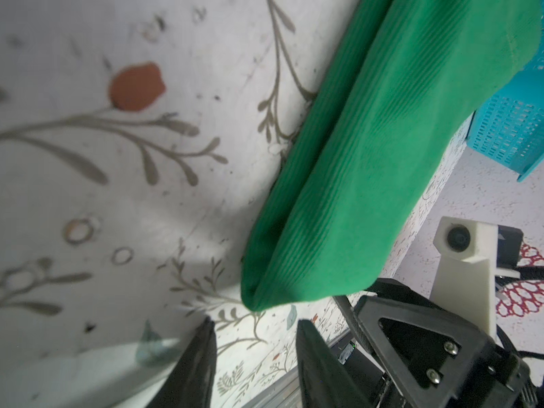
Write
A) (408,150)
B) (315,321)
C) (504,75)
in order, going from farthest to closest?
(315,321)
(504,75)
(408,150)

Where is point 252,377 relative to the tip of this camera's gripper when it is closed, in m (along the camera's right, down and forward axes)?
(-0.007, 0.055, 0.054)

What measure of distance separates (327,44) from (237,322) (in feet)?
0.364

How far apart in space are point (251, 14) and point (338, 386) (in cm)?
9.1

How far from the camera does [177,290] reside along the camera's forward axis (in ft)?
0.234

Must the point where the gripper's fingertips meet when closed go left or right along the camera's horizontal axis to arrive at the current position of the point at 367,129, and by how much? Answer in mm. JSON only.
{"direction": "right", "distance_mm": 37}

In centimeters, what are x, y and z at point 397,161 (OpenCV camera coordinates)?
(5.7, -1.8, 10.8)

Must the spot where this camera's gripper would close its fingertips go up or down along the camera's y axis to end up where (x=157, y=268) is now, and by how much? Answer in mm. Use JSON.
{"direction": "up", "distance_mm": 33}

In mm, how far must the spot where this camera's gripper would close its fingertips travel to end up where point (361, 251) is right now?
61

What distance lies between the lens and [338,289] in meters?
0.111

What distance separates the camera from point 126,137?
4.7 centimetres

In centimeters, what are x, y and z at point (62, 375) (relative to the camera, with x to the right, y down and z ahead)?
(-5.3, 4.1, 5.5)

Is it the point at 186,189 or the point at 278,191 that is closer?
the point at 186,189

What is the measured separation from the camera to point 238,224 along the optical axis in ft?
0.262

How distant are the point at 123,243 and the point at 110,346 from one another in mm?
31

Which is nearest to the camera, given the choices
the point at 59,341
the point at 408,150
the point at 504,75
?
the point at 59,341

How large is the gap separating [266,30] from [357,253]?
0.096 meters

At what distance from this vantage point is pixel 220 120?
6.0 centimetres

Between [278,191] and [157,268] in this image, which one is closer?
[157,268]

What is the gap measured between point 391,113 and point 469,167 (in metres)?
0.672

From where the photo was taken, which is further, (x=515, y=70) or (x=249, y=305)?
(x=515, y=70)

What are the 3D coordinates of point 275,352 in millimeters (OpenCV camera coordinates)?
(2, 96, 160)

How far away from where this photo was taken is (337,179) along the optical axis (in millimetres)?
76

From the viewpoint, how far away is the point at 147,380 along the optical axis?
78 millimetres

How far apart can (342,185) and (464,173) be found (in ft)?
2.274

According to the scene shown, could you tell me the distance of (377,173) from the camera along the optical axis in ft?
0.334

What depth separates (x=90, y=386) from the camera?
6.2cm
